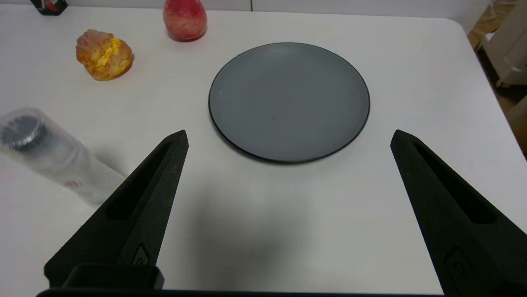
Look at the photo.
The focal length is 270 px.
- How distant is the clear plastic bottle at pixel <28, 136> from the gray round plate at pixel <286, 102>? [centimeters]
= 28.9
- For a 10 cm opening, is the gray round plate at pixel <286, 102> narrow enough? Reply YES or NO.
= NO
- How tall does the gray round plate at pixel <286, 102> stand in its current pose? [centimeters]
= 2.3
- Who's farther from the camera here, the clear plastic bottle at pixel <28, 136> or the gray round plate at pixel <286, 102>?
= gray round plate
